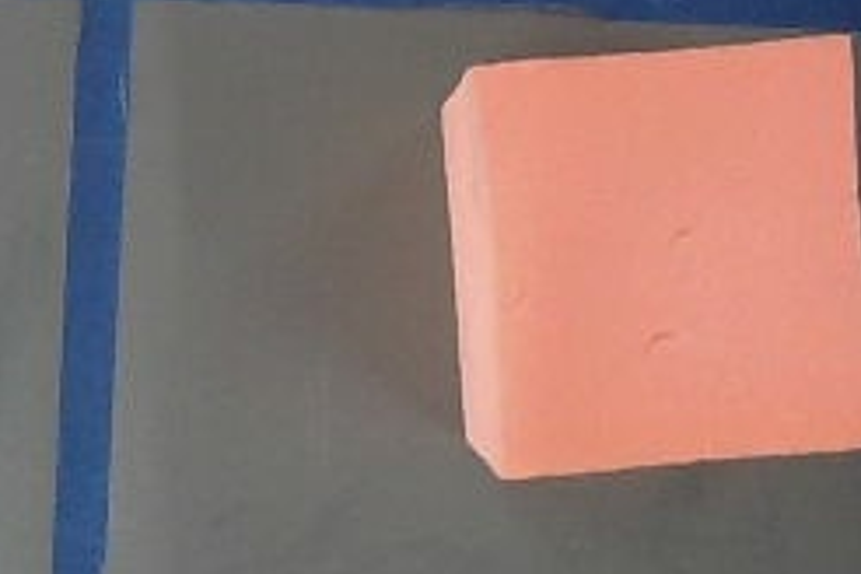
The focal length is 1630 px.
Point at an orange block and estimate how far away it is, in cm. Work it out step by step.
Pixel: (659, 257)
Opposite edges: (643, 55), (676, 460)
Span in pixels = sqrt((676 - 643)^2 + (460 - 55)^2) = 406 px
Real span: about 6.0 cm
Distance from the camera = focal length * real span / span in pixels = 1630 * 6.0 / 406 = 24.1 cm
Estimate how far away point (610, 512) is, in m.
0.303
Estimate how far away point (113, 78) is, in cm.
29.7
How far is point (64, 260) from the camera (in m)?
0.298
